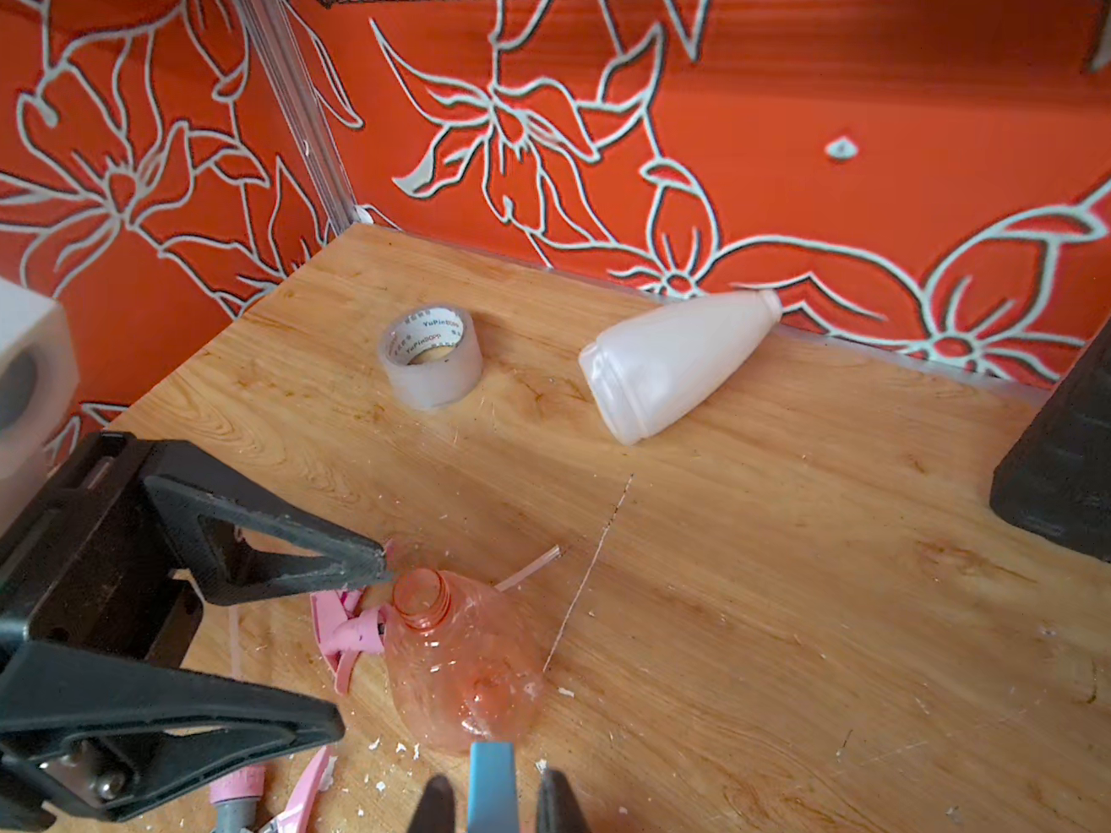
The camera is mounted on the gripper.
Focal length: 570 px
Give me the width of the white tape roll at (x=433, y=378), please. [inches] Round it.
3
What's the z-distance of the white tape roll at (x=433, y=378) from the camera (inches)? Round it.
20
